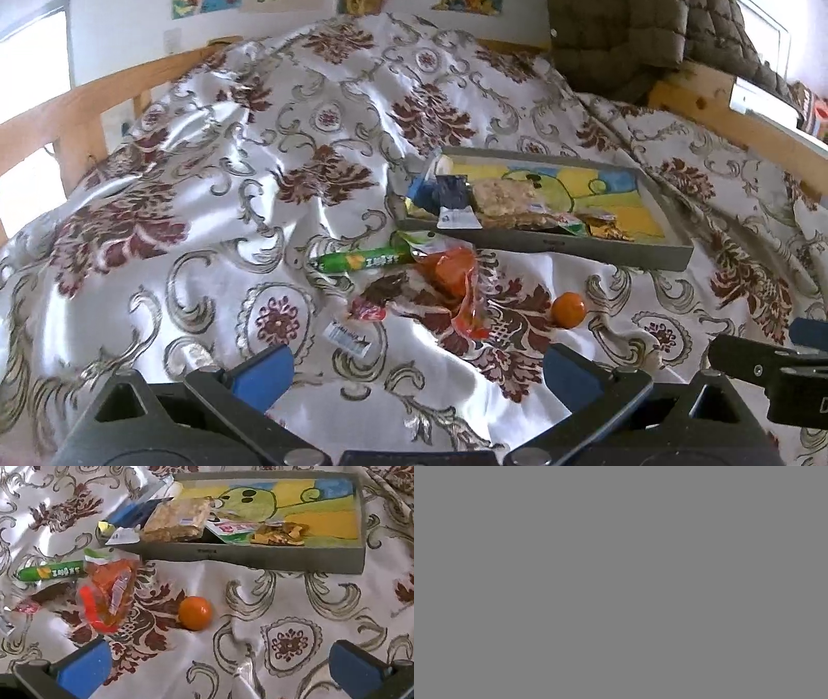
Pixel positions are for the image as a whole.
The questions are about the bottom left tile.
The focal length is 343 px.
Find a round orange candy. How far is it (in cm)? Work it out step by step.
Location: (196, 613)
Endpoints: (178, 613), (212, 613)
Span in pixels = 212 - 178 = 34 px
Real span: about 3.5 cm
Distance from the camera = focal length * real span / span in pixels = 343 * 3.5 / 34 = 35.3 cm
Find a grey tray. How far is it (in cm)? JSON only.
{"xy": [262, 558], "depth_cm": 38.4}
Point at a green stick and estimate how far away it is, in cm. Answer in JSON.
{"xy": [53, 571], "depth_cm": 40.2}
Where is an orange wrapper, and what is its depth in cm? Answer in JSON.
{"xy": [108, 592], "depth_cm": 36.5}
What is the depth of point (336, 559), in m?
0.36
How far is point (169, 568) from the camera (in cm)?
41.0
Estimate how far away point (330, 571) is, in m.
0.37
